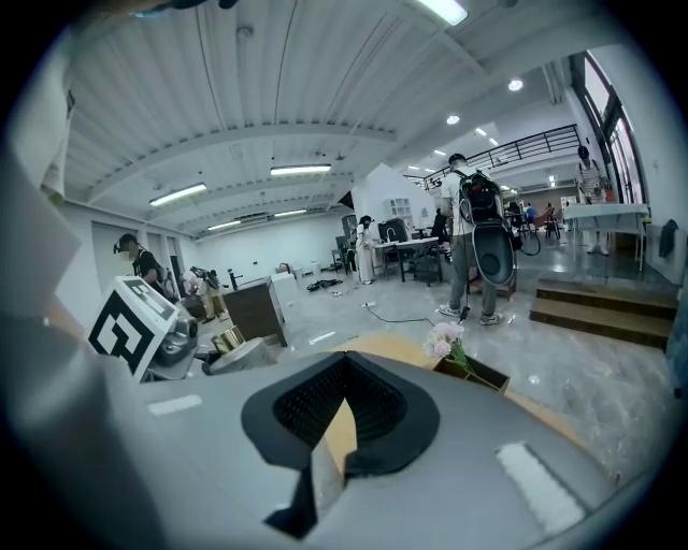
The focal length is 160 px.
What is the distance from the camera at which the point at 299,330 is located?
1.984 metres

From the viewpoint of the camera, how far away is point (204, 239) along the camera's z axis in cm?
418.2

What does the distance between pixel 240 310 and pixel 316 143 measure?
2.842 meters

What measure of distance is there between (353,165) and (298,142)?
1627mm

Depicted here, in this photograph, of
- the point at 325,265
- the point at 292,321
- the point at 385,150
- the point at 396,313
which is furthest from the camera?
the point at 325,265

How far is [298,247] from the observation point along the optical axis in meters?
5.026

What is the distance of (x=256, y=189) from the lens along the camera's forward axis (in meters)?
3.195

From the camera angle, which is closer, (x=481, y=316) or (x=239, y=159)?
(x=481, y=316)

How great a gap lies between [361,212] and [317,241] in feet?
5.675

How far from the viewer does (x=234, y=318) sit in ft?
4.571

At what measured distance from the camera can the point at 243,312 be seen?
142.5 centimetres

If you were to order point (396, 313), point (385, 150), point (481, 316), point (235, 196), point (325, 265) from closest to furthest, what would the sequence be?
1. point (481, 316)
2. point (396, 313)
3. point (385, 150)
4. point (235, 196)
5. point (325, 265)

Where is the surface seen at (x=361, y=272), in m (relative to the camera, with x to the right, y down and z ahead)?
(0.332, -0.006, 3.430)

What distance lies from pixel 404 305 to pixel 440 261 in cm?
114.7

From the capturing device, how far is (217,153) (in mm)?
1782

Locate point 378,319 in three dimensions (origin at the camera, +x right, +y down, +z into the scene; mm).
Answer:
(390, 560, 1871)

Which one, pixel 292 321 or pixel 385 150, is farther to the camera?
pixel 385 150

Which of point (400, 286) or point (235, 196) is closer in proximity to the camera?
point (400, 286)

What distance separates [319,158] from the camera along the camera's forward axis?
2895mm

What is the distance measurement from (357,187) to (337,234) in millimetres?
1729

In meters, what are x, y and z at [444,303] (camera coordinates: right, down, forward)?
(1.228, 0.387, 1.834)

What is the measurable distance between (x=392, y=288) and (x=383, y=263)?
1.333 metres

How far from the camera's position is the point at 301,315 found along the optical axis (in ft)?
8.108
